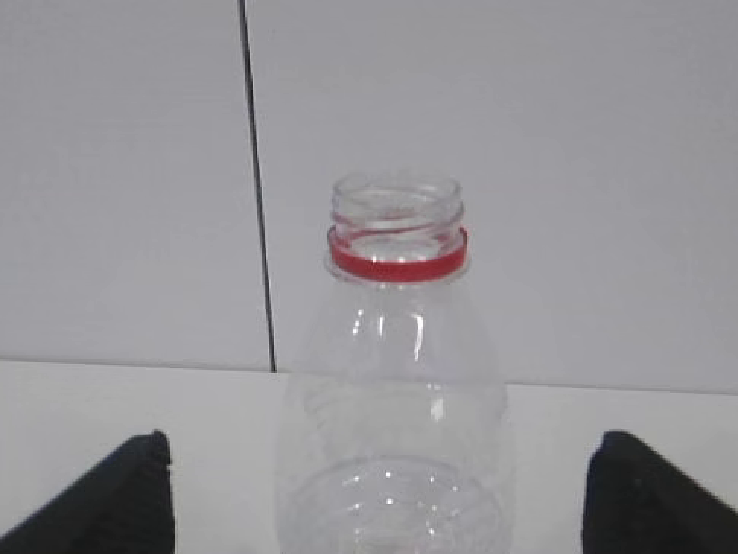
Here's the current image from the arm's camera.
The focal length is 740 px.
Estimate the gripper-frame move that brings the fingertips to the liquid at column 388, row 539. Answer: The fingertips need to go 4mm right, 49mm down and 37mm forward.
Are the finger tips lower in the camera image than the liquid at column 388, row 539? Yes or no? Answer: No.
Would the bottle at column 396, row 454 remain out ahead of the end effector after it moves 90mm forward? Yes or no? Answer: No
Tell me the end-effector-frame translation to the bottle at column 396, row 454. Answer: The fingertips will meet the bottle at column 396, row 454 after a gripper-frame move of 6mm right, 29mm down and 42mm forward.
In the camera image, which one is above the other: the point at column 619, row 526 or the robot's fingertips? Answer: The robot's fingertips appear above the point at column 619, row 526 in the camera image.
